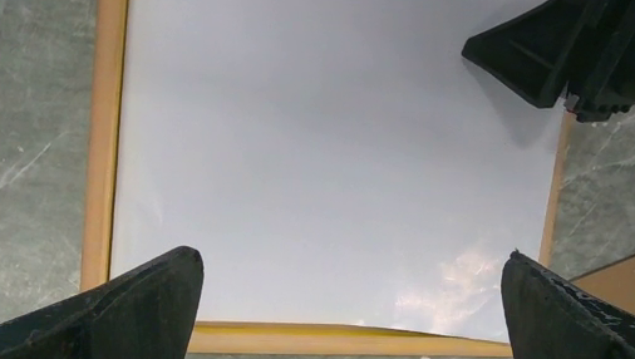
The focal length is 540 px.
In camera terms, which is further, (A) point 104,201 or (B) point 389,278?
(B) point 389,278

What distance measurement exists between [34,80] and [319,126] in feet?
0.606

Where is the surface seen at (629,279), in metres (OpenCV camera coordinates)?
(0.272, 0.087, 0.444)

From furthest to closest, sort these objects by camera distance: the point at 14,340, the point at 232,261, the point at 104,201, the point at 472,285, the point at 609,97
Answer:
the point at 472,285, the point at 232,261, the point at 104,201, the point at 609,97, the point at 14,340

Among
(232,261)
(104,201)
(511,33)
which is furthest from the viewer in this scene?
(232,261)

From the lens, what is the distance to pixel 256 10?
37.8cm

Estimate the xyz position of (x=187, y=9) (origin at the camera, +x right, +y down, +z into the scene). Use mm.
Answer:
(-85, -112, 372)

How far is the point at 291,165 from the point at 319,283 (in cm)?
9.0

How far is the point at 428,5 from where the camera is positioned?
39.5cm

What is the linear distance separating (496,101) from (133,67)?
0.858 feet

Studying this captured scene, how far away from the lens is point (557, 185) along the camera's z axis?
42.6 cm

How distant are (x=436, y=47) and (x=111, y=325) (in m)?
0.346

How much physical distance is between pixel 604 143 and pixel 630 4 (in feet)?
0.589

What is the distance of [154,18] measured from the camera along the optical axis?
369mm

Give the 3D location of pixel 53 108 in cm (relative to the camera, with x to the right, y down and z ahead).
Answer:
(-16.8, -4.5, 36.6)

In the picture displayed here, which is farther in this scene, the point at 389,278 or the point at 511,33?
the point at 389,278

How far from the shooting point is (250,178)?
38.9 centimetres

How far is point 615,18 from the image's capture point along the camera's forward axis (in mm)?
285

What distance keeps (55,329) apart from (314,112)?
0.312m

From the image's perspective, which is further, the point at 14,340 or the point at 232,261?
the point at 232,261

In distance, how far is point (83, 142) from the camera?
0.371m

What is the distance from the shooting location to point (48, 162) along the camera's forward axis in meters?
0.369

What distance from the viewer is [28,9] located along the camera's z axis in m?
0.358
